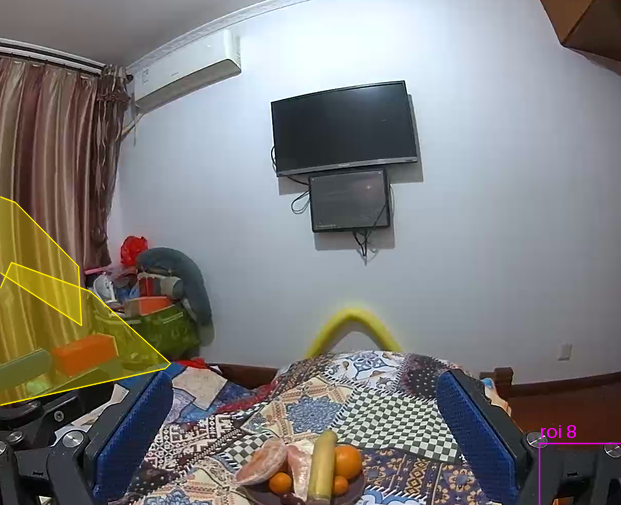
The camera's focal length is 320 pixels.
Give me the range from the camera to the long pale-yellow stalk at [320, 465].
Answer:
0.37 m
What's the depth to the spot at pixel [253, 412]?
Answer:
0.61 m
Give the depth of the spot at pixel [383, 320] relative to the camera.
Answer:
1.59 m
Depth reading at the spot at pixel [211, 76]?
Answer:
1.72 m
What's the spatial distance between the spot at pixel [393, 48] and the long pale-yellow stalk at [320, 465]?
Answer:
1.83 m
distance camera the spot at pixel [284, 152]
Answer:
1.60 m
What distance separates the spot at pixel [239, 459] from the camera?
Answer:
0.46 m
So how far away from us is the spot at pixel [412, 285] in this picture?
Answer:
1.53 m
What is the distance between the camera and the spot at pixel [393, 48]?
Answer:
1.44 m
